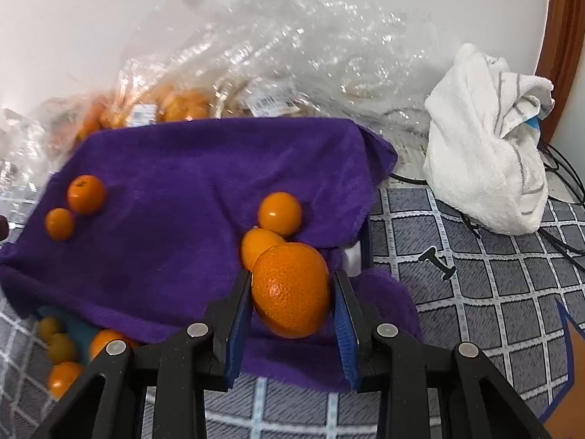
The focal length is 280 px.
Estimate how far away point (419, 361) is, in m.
0.062
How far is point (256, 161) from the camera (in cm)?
25.7
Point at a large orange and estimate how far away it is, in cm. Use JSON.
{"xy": [290, 276], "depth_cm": 10.3}
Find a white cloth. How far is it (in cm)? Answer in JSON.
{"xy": [483, 165], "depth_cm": 16.9}
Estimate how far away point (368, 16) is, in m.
0.239
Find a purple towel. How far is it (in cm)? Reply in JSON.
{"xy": [142, 268], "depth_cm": 18.8}
